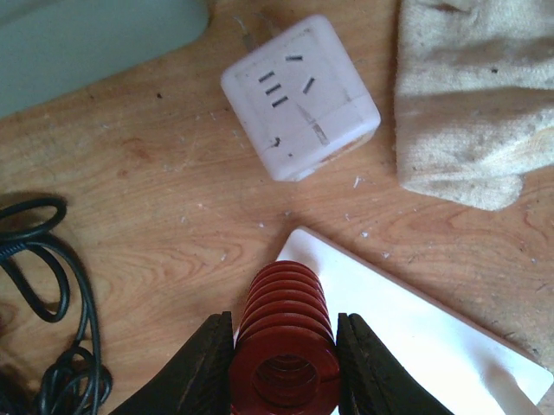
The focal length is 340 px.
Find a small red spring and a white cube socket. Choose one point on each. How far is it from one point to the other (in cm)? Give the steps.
Small red spring: pixel (283, 373), depth ≈ 9.4 cm
White cube socket: pixel (300, 99), depth ≈ 14.7 cm
Offset in the image plane ≈ 9.4 cm
Depth offset = 14.7 - 9.4 = 5.3 cm
Total distance = √(offset in the image plane² + depth offset²) = √(9.4² + 5.3²) = 10.8 cm
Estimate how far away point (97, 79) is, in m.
0.216
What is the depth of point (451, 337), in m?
0.184
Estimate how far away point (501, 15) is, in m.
0.153
